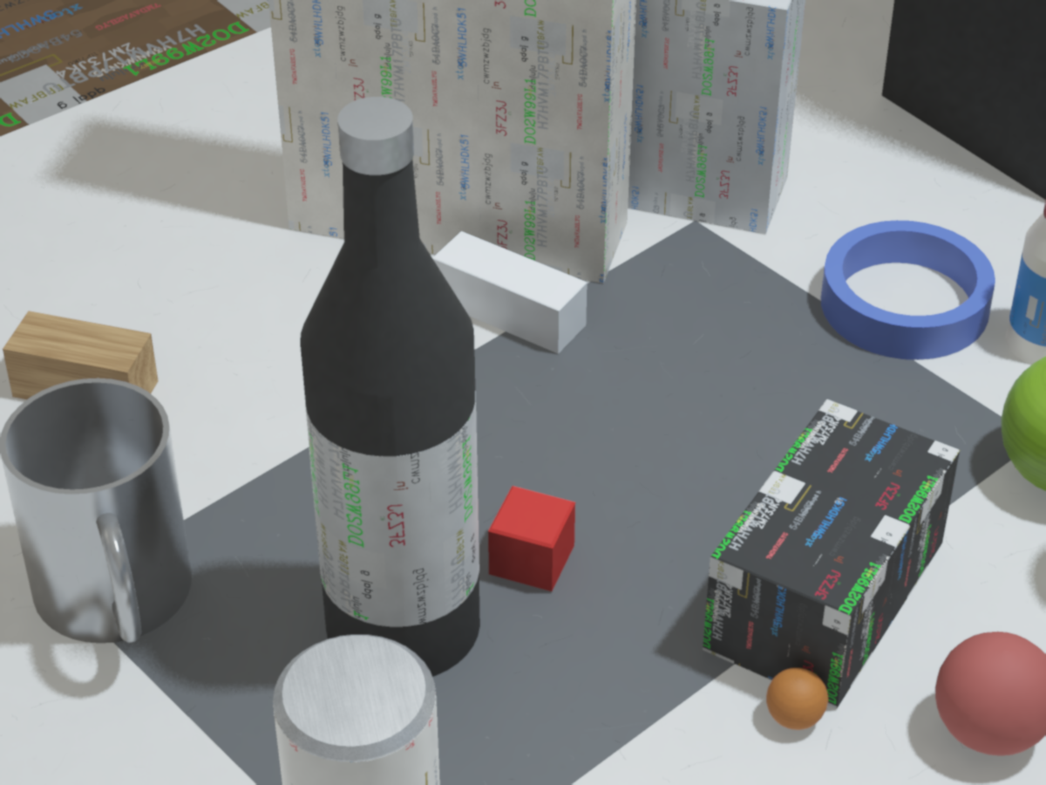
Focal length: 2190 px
* **sensor-to-box at (829,549) distance:** 102 cm
* **sensor-to-point (105,741) distance:** 102 cm
* **sensor-to-mug at (102,526) distance:** 100 cm
* **sensor-to-ball at (994,693) distance:** 98 cm
* **sensor-to-point (295,387) distance:** 120 cm
* **sensor-to-block at (76,354) distance:** 117 cm
* **which nearer point (471,65) or point (312,382):** point (312,382)
